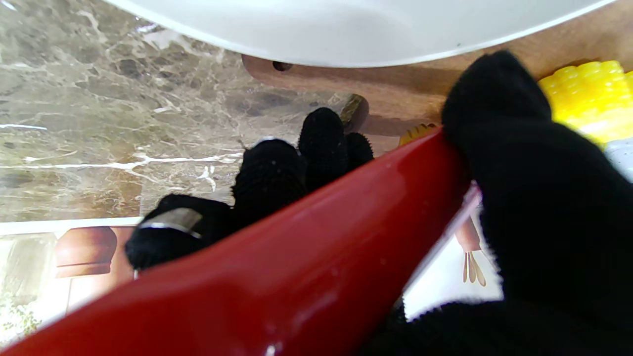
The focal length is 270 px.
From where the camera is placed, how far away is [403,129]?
0.216 meters

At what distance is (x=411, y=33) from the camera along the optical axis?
0.332ft

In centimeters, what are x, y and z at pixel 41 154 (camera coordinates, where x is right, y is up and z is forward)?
(-19.6, 1.7, 19.6)

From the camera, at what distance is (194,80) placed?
0.485ft

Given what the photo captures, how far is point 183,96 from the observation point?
0.159 m

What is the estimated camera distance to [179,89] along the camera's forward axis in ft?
0.501

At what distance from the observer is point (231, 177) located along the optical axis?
0.284 m

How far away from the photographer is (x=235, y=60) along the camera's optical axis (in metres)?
0.138

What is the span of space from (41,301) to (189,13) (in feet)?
1.649

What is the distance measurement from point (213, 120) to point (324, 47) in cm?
11.4

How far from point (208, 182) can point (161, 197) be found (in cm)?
6.7

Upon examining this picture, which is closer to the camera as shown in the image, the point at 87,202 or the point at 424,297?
the point at 87,202

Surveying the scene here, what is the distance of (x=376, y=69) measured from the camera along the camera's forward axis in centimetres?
14.2

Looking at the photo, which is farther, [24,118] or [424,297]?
[424,297]

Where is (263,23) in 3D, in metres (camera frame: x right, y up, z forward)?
(-0.014, 0.050, 0.087)

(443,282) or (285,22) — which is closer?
(285,22)

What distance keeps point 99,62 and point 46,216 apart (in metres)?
0.307

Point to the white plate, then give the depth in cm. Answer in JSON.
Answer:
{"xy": [346, 30], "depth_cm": 9.8}
